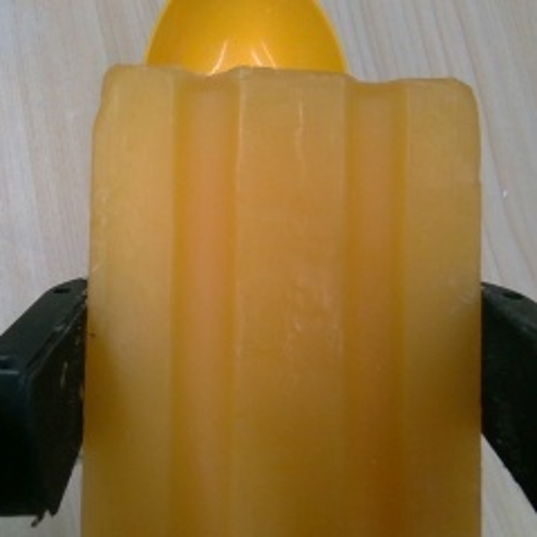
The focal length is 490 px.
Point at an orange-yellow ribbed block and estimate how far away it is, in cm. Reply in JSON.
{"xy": [285, 361], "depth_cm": 7.8}
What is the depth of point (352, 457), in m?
0.079
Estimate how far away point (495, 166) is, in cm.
24.3
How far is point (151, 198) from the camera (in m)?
0.081
